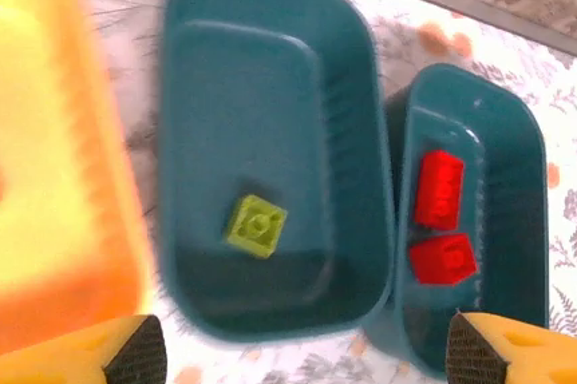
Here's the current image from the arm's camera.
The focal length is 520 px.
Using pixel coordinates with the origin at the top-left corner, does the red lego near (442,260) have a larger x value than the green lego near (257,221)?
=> yes
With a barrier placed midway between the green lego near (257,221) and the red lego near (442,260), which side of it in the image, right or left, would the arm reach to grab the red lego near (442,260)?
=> right
